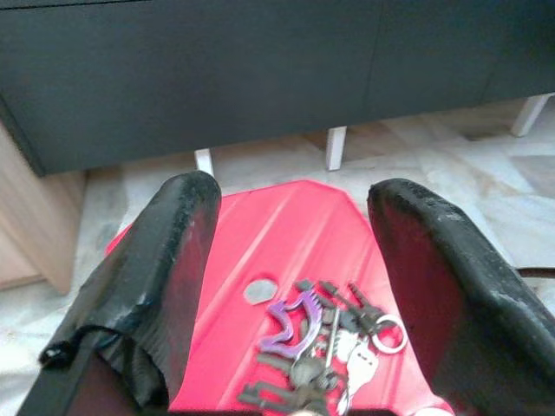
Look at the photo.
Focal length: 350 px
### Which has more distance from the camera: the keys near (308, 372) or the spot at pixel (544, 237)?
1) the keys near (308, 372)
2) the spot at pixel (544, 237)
2

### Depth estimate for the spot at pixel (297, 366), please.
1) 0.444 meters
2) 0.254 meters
2

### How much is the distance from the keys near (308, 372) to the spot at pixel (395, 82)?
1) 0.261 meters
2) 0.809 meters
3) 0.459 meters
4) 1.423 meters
2

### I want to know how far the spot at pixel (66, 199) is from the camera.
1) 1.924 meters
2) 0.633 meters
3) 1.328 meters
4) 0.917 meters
4

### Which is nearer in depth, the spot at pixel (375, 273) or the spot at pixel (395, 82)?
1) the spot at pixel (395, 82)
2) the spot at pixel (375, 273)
2

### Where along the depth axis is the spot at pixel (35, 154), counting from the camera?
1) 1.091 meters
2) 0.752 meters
2

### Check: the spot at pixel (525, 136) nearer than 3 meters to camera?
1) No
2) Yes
2

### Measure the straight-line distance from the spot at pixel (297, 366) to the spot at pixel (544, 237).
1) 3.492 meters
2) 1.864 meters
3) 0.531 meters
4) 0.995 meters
4

